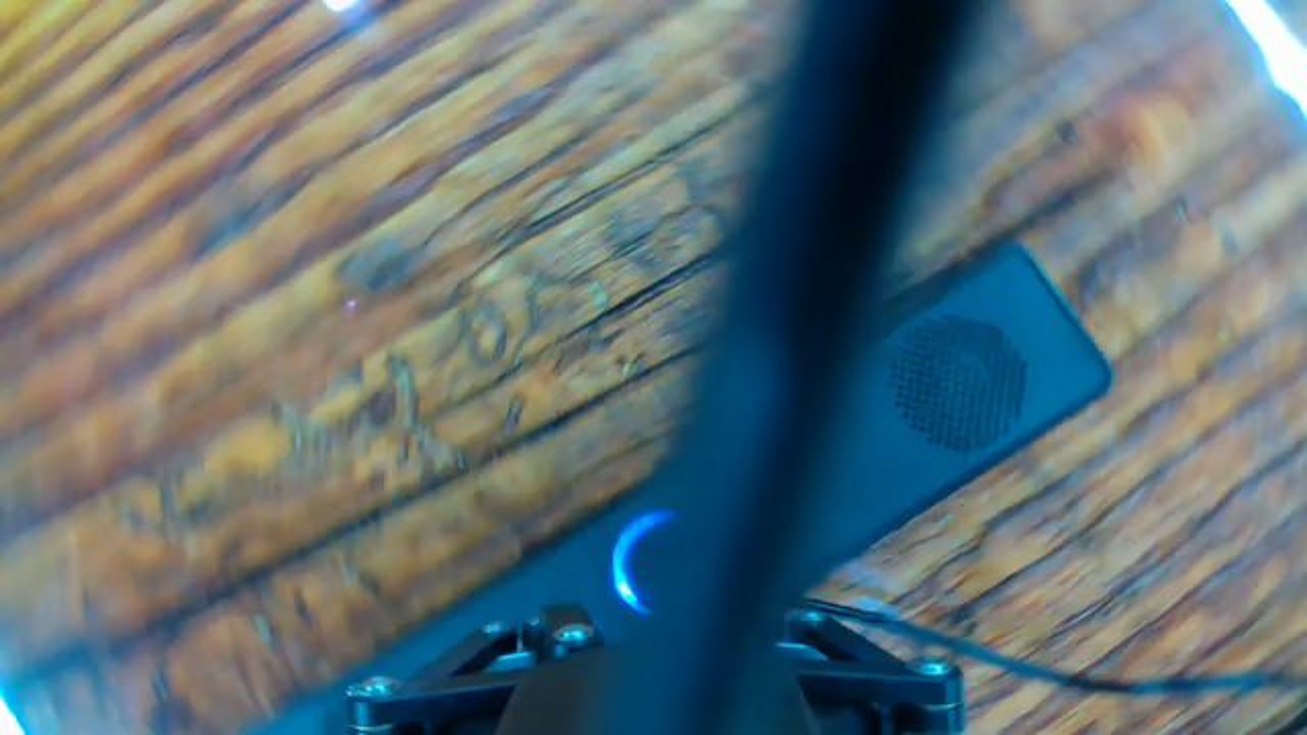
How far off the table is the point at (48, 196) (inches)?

About 0.0 inches

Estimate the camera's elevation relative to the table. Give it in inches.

About 14.3 inches

